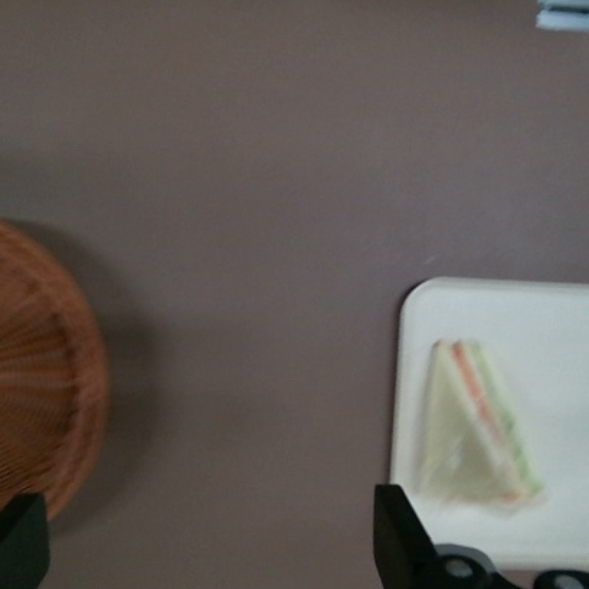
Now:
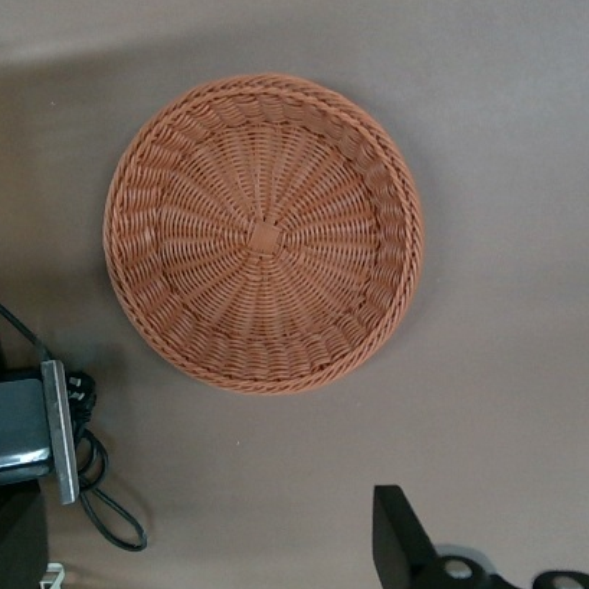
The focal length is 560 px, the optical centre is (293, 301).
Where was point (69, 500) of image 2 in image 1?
out of view
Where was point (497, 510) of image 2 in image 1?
out of view
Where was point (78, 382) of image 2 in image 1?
out of view
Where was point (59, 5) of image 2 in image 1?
out of view
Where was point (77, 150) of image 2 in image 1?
out of view
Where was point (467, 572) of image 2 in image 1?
on the gripper
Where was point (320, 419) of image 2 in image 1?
out of view
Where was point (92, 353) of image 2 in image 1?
out of view
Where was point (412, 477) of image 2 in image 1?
out of view
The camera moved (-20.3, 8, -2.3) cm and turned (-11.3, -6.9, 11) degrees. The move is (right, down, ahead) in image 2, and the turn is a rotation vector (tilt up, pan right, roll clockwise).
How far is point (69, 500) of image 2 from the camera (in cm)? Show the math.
Match in image 1: out of view, so can't triangulate
Depth by eye ≈ 55.9 cm
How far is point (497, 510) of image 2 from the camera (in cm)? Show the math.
Match in image 1: out of view, so can't triangulate
Depth by eye ≈ 62.9 cm
